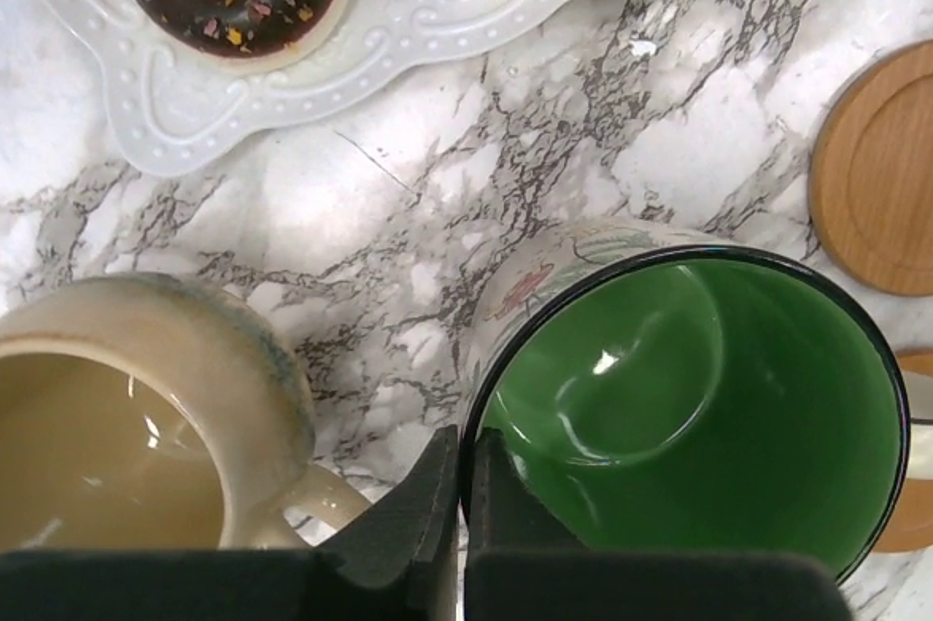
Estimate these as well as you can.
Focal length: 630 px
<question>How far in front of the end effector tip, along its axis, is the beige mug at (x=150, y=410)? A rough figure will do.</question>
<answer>6 cm</answer>
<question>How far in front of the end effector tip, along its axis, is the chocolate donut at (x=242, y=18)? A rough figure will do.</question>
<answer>11 cm</answer>
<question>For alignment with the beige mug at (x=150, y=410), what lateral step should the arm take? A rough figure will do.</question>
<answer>left 13 cm</answer>
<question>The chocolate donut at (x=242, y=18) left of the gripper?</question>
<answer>yes</answer>
